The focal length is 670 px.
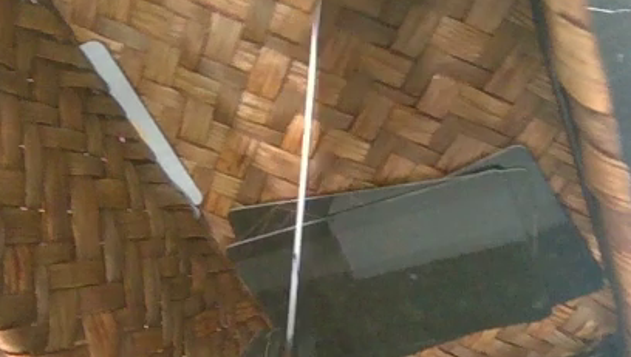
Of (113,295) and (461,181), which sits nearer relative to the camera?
(113,295)

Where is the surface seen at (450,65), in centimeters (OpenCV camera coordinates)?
(3.2, -2.6, 16.3)

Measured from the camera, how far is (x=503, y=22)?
15.6cm

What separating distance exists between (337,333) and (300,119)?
7.6cm

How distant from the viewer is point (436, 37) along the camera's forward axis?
0.160 metres

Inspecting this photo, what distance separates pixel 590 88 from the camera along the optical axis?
81mm

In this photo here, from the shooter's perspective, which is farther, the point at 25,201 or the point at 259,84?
the point at 259,84

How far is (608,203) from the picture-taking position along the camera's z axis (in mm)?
89

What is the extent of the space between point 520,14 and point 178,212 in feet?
0.331

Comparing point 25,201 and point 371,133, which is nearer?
point 25,201

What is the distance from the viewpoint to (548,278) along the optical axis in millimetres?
191

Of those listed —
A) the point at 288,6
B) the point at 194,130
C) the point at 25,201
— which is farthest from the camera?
the point at 194,130

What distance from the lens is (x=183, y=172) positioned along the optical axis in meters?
0.191

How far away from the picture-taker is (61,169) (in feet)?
0.494

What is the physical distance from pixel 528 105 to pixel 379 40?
3.9 cm

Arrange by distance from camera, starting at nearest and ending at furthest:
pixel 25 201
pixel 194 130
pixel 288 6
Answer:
1. pixel 25 201
2. pixel 288 6
3. pixel 194 130

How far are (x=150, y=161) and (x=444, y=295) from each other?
9.4cm

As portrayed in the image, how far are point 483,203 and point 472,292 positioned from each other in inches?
1.25

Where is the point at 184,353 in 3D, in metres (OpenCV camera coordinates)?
(-0.034, 0.046, 0.171)

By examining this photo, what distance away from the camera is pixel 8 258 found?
0.422 feet

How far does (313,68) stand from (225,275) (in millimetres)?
72

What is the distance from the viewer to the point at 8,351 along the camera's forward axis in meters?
0.122

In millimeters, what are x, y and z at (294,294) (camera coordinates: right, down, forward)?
(-6, 35, 201)
